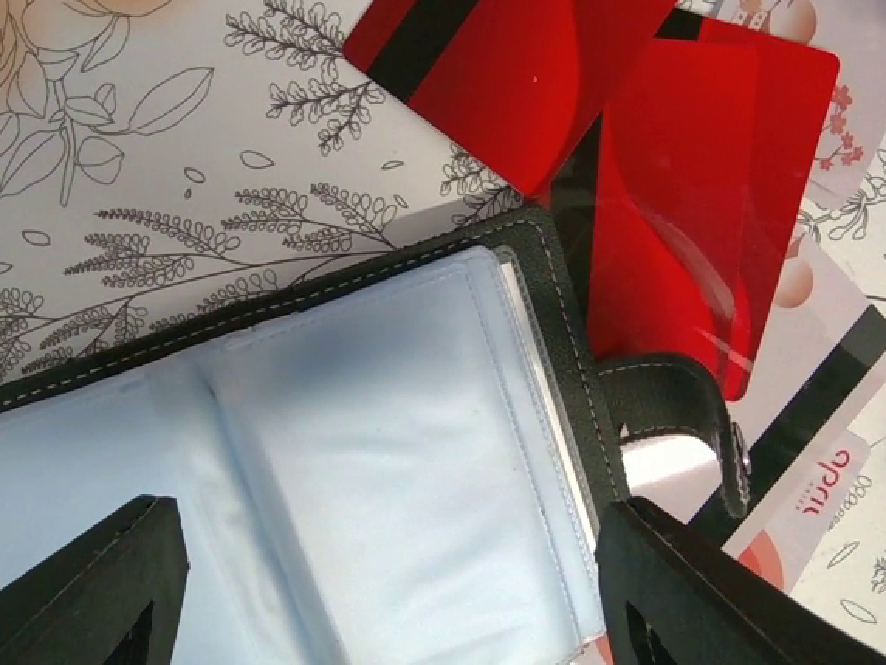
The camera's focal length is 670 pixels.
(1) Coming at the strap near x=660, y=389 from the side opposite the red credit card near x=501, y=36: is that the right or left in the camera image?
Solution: right
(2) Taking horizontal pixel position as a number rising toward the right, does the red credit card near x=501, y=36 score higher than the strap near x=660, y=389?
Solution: no
